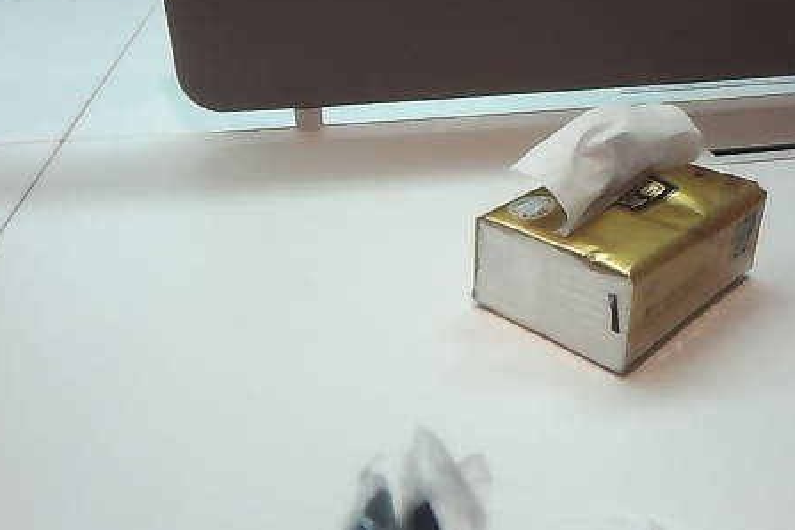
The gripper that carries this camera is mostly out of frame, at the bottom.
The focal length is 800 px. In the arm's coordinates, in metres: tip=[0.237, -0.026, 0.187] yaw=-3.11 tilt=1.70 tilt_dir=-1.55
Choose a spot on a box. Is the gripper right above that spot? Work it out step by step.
Box: at (641, 273)
Spot straight below the gripper: below the picture
Offset right in the picture ≈ 0.080 m
Offset up in the picture ≈ 0.257 m
Picture right, in the arm's axes = (cos(yaw), sin(yaw)) = (cos(-3.11), sin(-3.11)) = (-1.000, -0.032)
Picture up, in the arm's axes = (-sin(yaw), cos(yaw)) = (0.032, -1.000)
Move = offset right * picture right + offset up * picture up = 0.080 * (-1.000, -0.032) + 0.257 * (0.032, -1.000) = (-0.072, -0.260) m
Target = tip + move = (0.237, -0.026) + (-0.072, -0.260) = (0.165, -0.286) m
Length of the move = sqrt((-0.072)^2 + (-0.260)^2) = 0.270 m
Lined up (within 0.02 m)? 0.270 >= 0.02, so no
